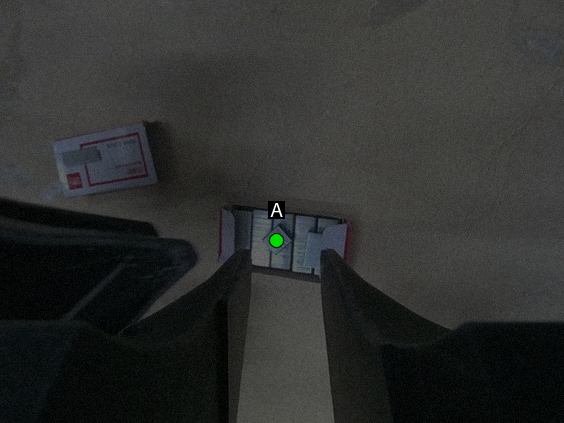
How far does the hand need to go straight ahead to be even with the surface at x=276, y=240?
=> That'd be 4.9 cm.
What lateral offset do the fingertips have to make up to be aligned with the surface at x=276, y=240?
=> About 0.5 cm left.
